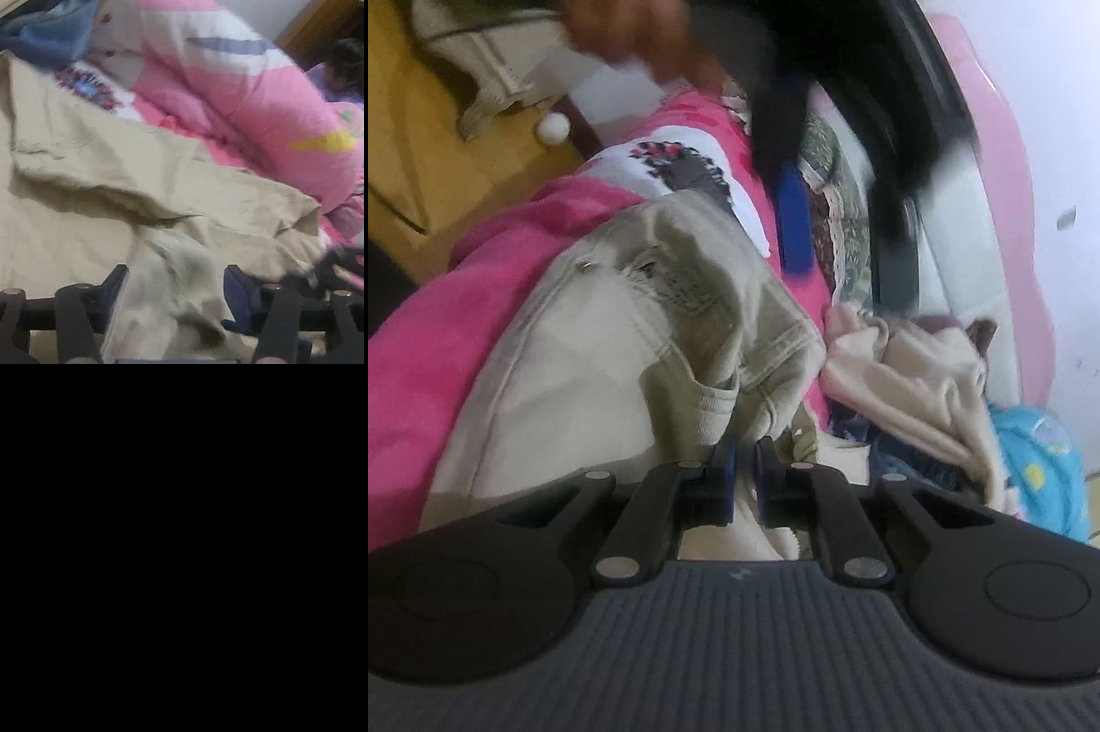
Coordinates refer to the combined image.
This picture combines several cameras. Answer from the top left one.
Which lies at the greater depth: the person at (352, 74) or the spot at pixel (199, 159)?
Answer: The person at (352, 74), it's more distant.
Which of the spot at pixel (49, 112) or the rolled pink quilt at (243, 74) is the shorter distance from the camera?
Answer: Should be the spot at pixel (49, 112).
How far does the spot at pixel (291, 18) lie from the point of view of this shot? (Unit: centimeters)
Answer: Estimated at 240.8 cm.
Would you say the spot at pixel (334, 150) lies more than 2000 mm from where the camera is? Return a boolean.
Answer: False
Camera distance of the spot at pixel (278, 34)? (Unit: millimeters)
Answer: Close to 2475 mm.
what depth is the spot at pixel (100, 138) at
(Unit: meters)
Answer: It's 0.321 m away.
